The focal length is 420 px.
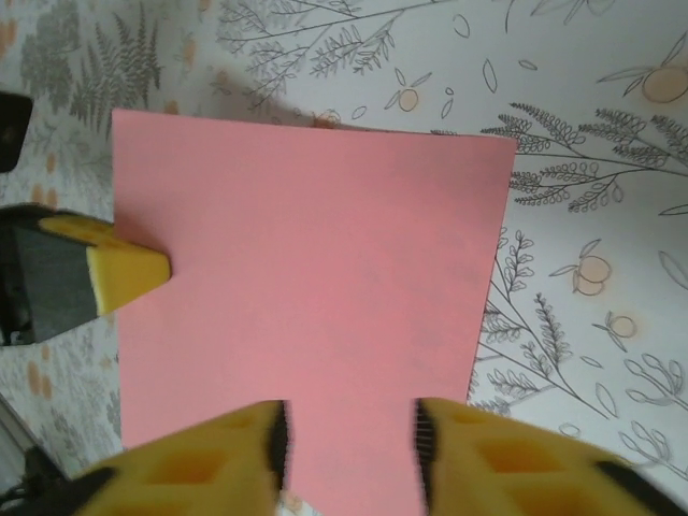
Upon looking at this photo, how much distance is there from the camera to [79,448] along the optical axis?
16.15 inches

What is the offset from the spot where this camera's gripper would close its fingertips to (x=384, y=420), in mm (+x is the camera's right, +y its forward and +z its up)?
(16, 101, -40)

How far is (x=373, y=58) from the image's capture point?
0.19 metres

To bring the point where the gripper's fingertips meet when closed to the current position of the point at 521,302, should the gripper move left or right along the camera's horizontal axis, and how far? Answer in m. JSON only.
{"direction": "right", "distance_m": 0.064}

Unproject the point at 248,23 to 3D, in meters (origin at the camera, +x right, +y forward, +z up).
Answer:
(-0.056, 0.237, 0.134)

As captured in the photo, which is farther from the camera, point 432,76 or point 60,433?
point 60,433

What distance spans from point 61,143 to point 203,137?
0.29 meters

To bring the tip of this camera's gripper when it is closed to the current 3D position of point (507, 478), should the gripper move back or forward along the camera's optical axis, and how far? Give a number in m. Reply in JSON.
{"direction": "back", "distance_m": 0.034}

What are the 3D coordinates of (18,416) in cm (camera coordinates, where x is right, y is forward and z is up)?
(-41.0, 51.8, -19.8)

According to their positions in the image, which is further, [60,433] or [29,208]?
[60,433]

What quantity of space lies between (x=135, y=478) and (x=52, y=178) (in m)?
0.46

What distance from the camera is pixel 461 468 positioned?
6.2 centimetres

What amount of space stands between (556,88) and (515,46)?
23 millimetres

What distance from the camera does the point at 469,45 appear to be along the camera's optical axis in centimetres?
16.2

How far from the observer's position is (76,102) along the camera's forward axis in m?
0.38

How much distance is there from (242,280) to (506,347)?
13.5 cm

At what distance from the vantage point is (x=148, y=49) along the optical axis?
11.85 inches

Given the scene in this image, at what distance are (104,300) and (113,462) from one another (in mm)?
158

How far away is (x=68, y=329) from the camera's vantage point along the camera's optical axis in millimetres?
203

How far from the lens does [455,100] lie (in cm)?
16.7

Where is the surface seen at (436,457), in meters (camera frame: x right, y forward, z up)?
(0.015, 0.070, -0.033)

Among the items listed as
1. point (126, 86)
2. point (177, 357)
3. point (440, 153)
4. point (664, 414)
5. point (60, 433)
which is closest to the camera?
point (664, 414)

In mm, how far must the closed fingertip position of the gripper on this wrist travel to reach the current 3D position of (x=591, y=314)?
97

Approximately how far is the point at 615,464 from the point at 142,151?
22.4 cm

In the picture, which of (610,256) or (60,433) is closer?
(610,256)

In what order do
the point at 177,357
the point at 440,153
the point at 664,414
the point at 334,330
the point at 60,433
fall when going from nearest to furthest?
1. the point at 664,414
2. the point at 440,153
3. the point at 334,330
4. the point at 177,357
5. the point at 60,433

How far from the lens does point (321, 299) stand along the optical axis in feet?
0.69
